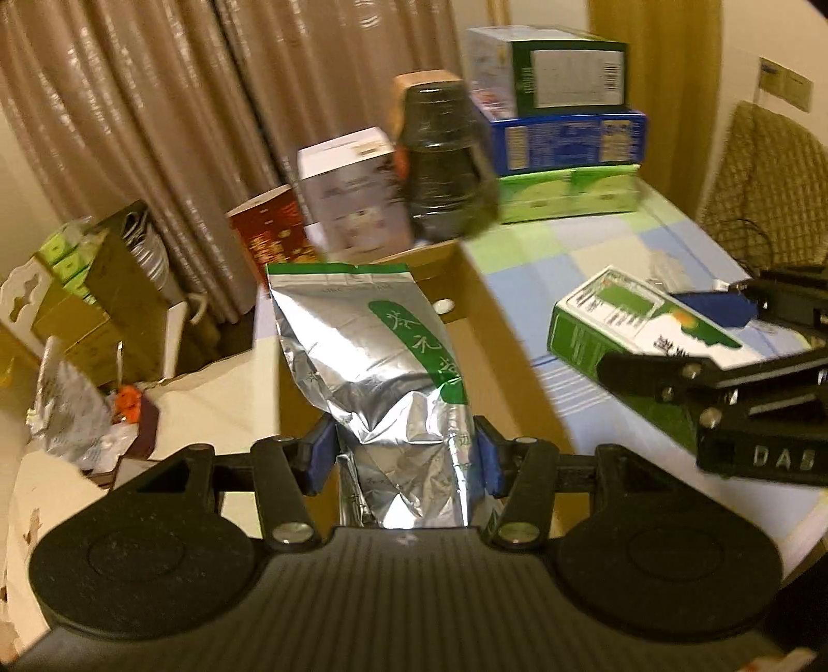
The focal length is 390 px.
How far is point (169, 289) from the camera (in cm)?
134.8
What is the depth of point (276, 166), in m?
1.41
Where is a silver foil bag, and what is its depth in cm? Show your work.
Location: (369, 355)
Edge pixels: (320, 409), (457, 369)
Size in the image = sqrt((457 - 320)^2 + (409 - 369)^2) = 143 px
True size: about 5.3 cm
Distance from the camera = focal length * true size / size in the image = 390 * 5.3 / 143 = 14.5 cm
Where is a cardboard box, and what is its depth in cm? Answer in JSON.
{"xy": [538, 71], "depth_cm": 43.8}
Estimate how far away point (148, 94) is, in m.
0.98
